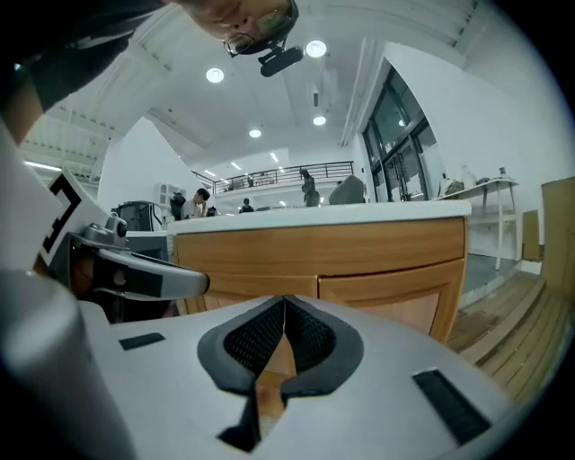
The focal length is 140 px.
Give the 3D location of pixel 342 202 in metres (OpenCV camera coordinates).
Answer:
(0.414, -0.170, 0.937)

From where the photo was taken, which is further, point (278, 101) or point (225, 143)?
point (225, 143)

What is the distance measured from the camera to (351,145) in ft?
17.807

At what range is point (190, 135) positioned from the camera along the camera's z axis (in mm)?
4856

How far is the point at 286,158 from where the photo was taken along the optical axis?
6.170 meters

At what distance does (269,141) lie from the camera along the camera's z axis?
600.7 cm

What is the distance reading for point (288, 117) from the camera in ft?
15.263

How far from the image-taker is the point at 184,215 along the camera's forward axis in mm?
1712

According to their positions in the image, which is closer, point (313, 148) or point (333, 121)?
point (333, 121)

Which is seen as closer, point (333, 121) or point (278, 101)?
point (278, 101)

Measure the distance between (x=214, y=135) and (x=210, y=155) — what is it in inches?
57.31

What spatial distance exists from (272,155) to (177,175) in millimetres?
4436

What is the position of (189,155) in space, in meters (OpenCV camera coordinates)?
(-5.683, -4.091, 6.357)

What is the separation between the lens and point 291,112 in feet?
14.436

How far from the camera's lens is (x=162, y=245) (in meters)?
0.711

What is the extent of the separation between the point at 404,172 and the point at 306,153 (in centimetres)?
440.4

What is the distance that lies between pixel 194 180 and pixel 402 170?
246.61 inches
